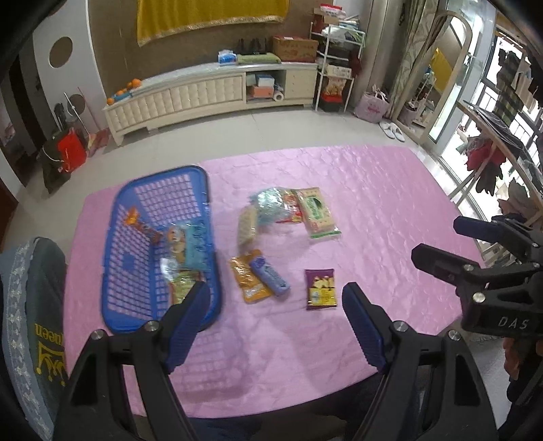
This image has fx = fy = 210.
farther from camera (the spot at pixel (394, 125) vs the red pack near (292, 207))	the spot at pixel (394, 125)
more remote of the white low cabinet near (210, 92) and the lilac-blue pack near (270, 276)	the white low cabinet
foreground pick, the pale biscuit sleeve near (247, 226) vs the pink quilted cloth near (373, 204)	the pale biscuit sleeve
